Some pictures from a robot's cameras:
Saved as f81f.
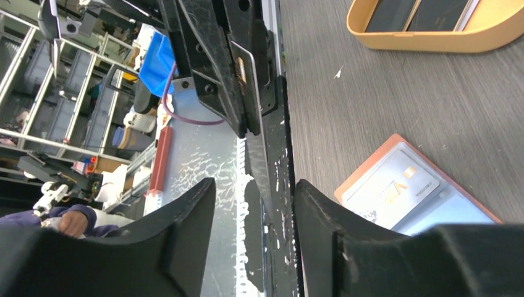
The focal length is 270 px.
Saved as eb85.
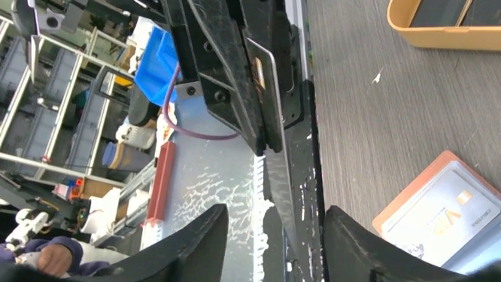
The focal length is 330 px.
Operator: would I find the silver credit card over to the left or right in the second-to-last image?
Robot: right
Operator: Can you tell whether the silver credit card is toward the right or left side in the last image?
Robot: right
